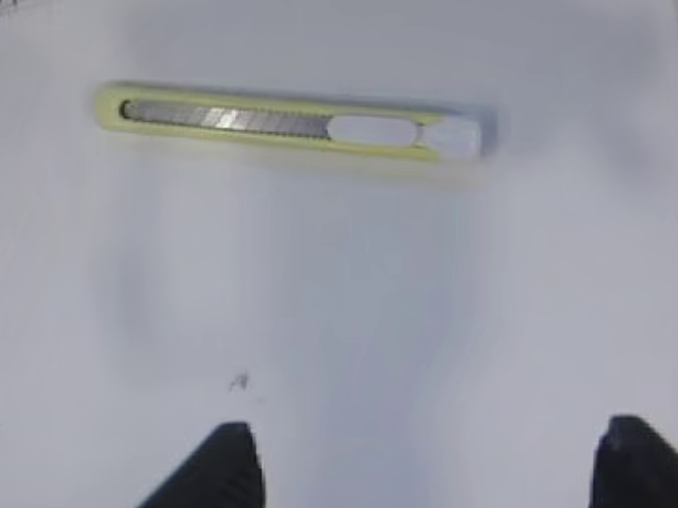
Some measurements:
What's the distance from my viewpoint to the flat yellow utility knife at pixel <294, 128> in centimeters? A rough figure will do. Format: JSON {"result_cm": 30}
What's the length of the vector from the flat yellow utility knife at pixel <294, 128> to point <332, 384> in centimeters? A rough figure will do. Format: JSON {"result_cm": 9}
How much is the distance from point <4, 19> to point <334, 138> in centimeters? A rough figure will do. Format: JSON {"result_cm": 12}
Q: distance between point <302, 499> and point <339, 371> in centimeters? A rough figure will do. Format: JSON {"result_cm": 5}
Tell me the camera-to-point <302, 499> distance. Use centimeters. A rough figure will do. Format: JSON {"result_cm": 32}
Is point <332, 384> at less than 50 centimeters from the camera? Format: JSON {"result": true}
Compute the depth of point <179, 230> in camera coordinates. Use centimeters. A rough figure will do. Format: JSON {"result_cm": 32}
